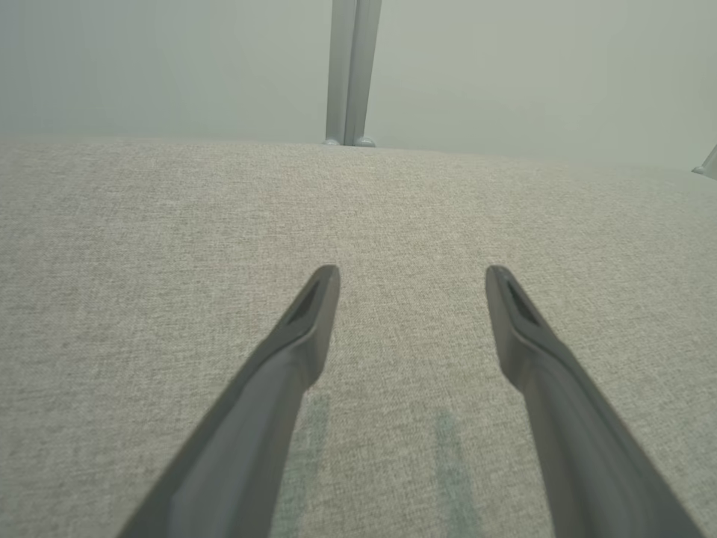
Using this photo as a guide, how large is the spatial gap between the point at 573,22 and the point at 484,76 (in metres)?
0.178

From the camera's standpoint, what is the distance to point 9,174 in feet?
0.749

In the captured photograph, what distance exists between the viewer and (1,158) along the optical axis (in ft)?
0.796

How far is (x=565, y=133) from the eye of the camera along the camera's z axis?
715 mm

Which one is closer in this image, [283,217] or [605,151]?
[283,217]

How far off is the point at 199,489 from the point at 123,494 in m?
0.076

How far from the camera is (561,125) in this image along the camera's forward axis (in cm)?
69.9

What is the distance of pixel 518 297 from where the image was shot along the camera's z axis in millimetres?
85

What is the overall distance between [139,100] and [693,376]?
2.234ft

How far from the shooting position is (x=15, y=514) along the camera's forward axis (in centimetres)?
10.6

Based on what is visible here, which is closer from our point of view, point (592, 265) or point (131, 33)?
point (592, 265)

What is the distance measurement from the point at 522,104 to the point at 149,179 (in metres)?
0.668

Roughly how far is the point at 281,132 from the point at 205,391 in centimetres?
54.4

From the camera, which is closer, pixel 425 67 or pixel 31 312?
pixel 31 312

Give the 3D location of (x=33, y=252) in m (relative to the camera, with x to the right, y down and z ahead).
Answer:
(-0.150, -0.008, 0.178)

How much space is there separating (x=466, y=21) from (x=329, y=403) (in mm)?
635

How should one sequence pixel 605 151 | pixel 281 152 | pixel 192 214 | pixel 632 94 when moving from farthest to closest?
pixel 605 151, pixel 632 94, pixel 281 152, pixel 192 214

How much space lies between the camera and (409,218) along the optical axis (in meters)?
0.234

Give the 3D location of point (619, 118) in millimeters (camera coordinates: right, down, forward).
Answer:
(566, -328, 708)

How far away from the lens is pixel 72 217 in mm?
200

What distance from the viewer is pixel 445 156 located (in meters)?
0.344

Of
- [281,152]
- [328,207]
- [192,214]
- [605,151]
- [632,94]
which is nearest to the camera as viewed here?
[192,214]

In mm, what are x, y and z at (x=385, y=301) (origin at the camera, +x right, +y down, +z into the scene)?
(13, 16, 177)
